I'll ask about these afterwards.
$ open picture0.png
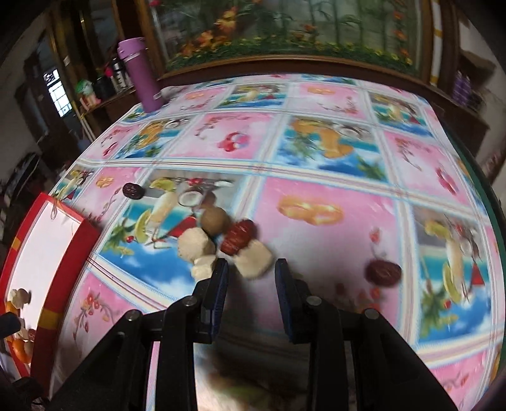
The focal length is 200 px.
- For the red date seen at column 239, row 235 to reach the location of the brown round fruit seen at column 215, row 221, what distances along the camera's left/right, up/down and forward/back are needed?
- Left: 1.7 cm, up: 1.0 cm and forward: 0.5 cm
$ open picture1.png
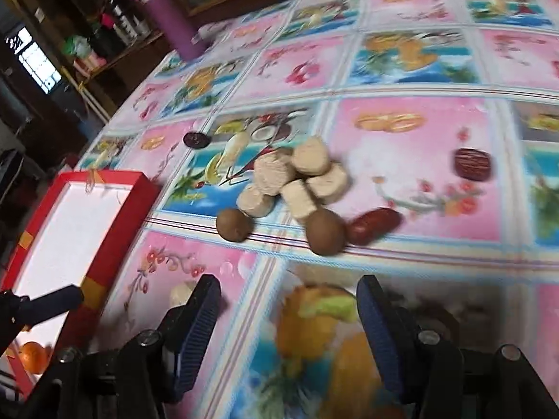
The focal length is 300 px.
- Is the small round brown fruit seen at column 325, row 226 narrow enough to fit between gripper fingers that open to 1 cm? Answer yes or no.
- No
